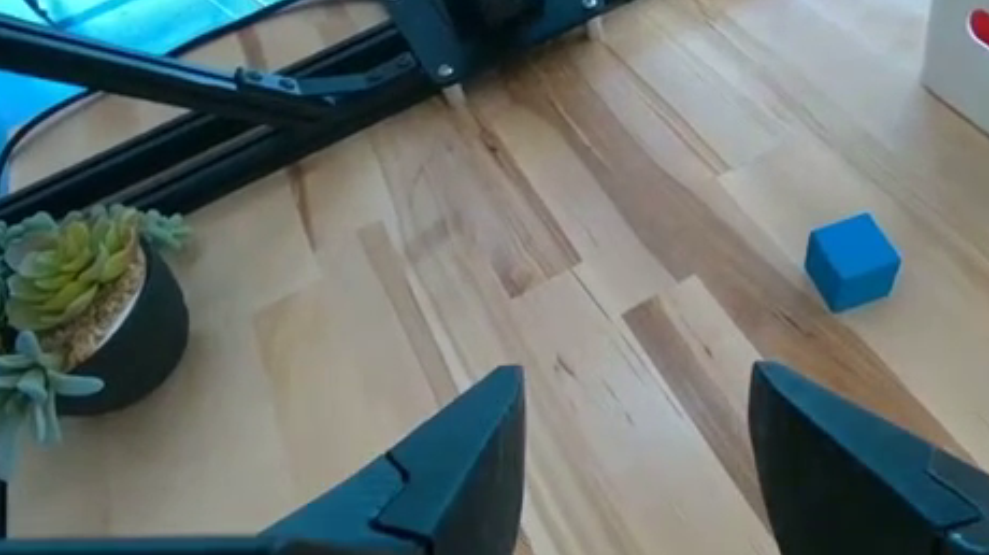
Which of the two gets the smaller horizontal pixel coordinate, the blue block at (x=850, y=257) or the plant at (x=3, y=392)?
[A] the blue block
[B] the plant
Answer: [B]
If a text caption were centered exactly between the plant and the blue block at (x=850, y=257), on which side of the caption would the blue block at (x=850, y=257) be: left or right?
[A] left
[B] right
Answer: [B]
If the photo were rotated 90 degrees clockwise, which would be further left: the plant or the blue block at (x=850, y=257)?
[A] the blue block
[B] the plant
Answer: [B]
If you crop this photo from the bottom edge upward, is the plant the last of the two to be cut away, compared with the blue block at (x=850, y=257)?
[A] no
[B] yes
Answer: [A]
